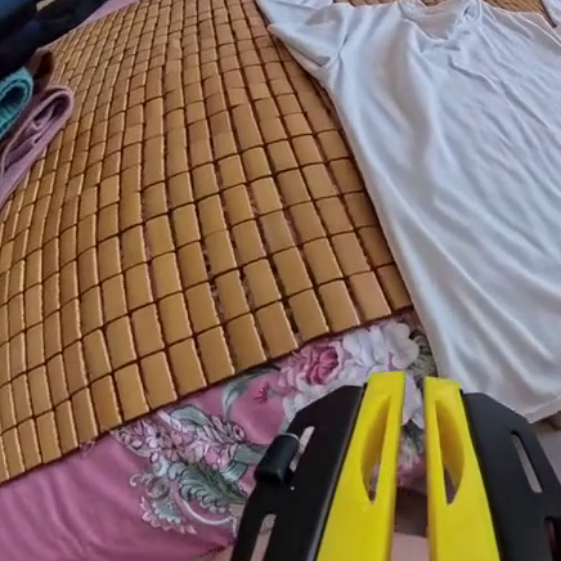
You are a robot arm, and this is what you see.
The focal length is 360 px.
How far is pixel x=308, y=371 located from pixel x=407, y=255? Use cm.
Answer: 12.0 centimetres
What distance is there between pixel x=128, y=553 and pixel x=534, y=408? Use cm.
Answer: 35.4 centimetres
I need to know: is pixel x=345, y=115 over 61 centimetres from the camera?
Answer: no
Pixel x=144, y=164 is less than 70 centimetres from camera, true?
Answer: yes
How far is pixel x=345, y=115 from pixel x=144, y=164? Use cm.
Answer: 20.7 centimetres
